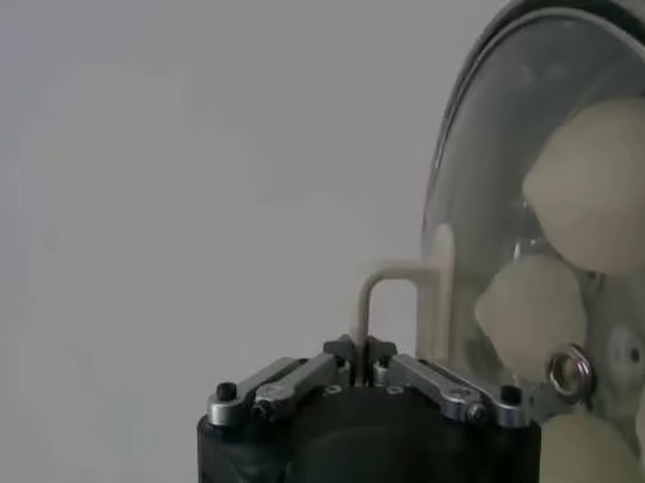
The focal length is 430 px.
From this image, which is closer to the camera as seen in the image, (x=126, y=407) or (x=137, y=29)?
(x=137, y=29)

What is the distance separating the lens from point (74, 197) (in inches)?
19.28

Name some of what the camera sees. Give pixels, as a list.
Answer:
- round glass lid [489, 197]

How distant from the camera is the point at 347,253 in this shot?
48.4 cm

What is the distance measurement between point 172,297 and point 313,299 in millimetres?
162

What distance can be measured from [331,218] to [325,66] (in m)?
0.16

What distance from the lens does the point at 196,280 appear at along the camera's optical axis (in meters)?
0.50

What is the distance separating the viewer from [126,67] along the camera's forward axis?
47.4 centimetres

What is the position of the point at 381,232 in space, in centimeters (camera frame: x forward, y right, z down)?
(48.1, 6.6, -0.9)

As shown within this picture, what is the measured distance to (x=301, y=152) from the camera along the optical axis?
476mm

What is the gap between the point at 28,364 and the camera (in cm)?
51.3

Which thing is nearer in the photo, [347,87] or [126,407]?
[347,87]

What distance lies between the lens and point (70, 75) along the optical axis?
0.48 m

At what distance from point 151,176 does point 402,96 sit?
0.29 m

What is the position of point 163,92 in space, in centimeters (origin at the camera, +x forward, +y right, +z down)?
(47.3, -17.3, -16.2)

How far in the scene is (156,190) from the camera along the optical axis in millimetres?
483

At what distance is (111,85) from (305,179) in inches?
9.29
